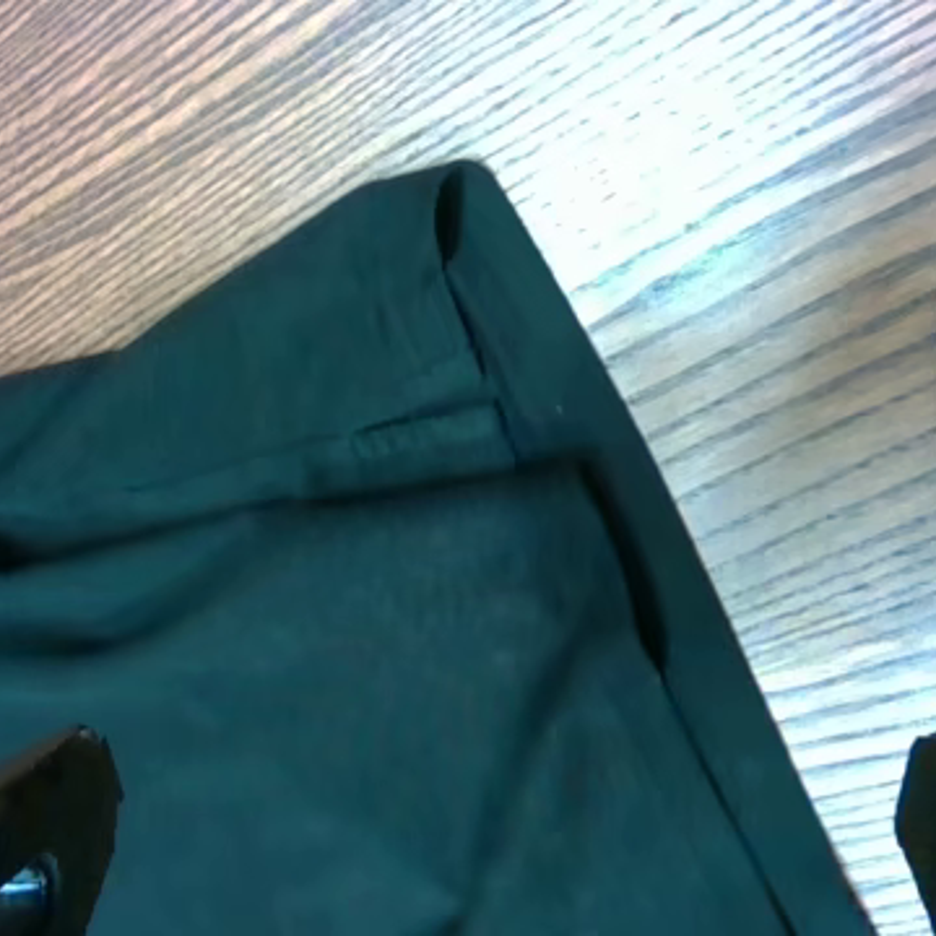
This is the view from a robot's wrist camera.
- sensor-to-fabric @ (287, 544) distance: 26 cm.
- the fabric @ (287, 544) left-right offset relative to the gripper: Left by 7 cm.
